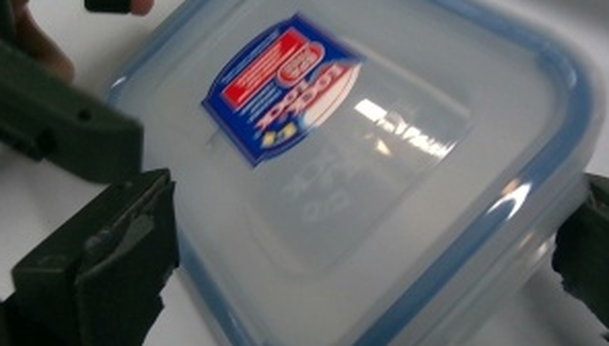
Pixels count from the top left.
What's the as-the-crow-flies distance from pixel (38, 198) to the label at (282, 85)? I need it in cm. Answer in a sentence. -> A string stretched from pixel (38, 198) to the label at (282, 85) would measure 16.5 centimetres.
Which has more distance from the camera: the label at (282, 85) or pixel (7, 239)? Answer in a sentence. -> Of pixel (7, 239) and the label at (282, 85), the more remote from the camera is pixel (7, 239).
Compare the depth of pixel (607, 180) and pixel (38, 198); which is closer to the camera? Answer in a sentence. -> Of pixel (607, 180) and pixel (38, 198), nearest the camera position is pixel (607, 180).
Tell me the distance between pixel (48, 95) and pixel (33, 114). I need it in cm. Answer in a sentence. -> The distance from pixel (48, 95) to pixel (33, 114) is 0.7 centimetres.
